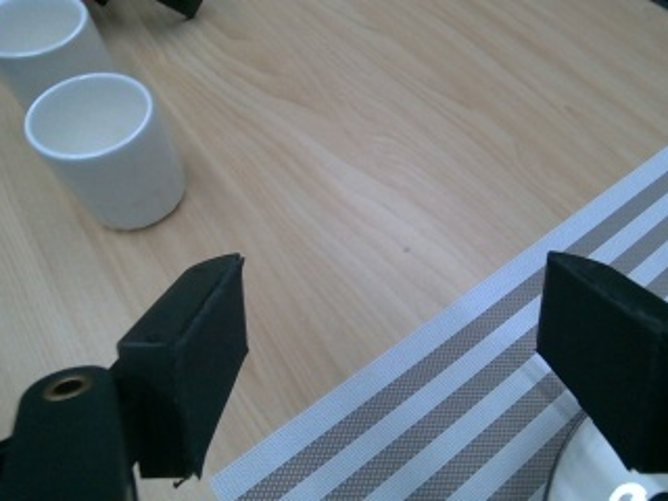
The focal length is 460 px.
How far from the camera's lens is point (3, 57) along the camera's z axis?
0.839 feet

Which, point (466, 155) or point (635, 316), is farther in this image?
point (466, 155)

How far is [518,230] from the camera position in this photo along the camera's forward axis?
0.281m

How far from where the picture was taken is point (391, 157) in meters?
0.311

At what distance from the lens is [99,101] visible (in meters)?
0.254

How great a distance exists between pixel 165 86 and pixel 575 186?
0.303m

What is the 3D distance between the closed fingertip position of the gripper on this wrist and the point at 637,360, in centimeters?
5.6

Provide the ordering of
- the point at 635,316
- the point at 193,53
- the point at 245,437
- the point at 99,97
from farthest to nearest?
the point at 193,53, the point at 99,97, the point at 245,437, the point at 635,316

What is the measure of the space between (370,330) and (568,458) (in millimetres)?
112

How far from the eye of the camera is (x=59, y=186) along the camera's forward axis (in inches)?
11.67

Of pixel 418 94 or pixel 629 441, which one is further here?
pixel 418 94

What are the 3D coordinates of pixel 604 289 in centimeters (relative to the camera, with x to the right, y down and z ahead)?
(4.8, 0.7, 7.8)

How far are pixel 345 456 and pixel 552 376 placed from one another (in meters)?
0.116

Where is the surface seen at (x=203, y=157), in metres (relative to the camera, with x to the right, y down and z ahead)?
(-0.087, -0.063, 0.309)

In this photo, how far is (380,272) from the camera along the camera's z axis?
0.265 meters

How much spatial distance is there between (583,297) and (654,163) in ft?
0.975

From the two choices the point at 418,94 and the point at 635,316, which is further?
the point at 418,94

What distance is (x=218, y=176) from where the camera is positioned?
0.301m

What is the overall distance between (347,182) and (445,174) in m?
0.067

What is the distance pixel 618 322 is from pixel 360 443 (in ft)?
0.560

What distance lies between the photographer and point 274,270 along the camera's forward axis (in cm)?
26.6

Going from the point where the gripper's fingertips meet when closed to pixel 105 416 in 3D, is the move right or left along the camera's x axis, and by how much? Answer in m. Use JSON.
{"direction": "left", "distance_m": 0.042}

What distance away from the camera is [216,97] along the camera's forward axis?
0.339 m

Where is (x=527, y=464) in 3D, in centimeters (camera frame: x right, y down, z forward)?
(9.3, 10.3, 21.3)

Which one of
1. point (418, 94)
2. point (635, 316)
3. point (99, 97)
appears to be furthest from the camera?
point (418, 94)

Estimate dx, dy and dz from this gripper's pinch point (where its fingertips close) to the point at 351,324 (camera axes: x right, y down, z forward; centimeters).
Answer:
(-0.4, 3.4, 13.8)

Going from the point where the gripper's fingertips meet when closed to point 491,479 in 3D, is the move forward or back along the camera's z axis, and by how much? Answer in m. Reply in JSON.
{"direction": "forward", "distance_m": 0.098}
